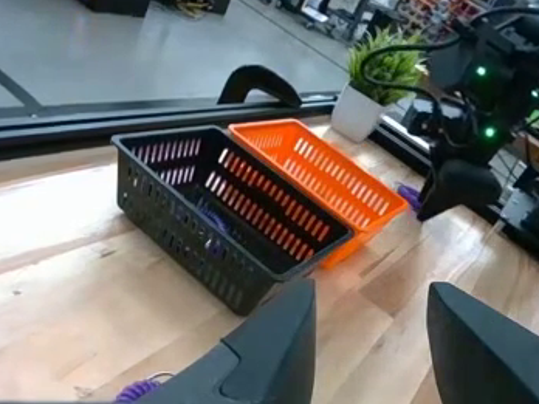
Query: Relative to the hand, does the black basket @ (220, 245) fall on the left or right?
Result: Left.
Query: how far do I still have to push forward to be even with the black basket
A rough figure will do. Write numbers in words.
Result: One hundred ninety-one millimetres.
